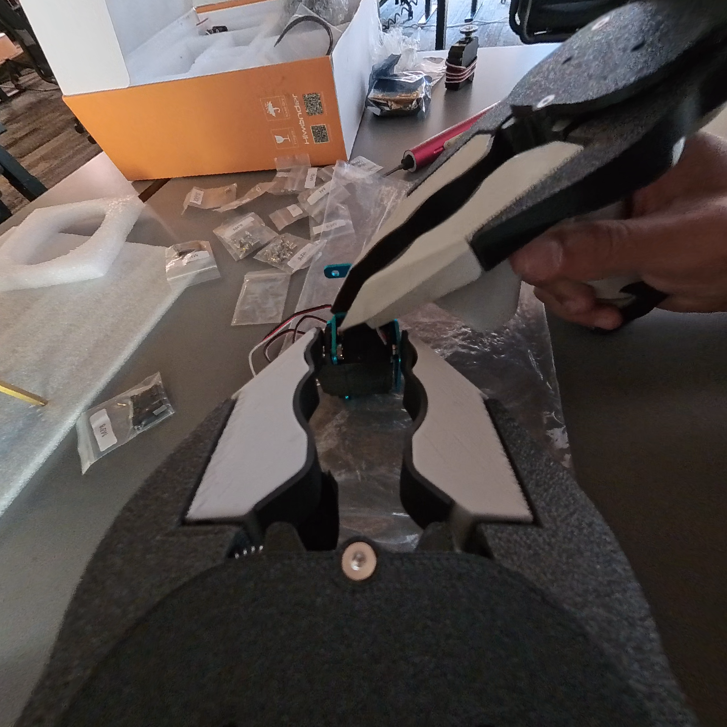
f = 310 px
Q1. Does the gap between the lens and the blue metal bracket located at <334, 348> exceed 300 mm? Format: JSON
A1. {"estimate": false}

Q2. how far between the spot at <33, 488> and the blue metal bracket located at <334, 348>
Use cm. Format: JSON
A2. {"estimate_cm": 20.9}

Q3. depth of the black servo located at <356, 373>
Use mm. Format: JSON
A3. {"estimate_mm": 149}

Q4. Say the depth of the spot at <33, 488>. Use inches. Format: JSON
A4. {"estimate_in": 7.3}

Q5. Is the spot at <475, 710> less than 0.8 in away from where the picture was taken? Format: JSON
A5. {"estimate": false}

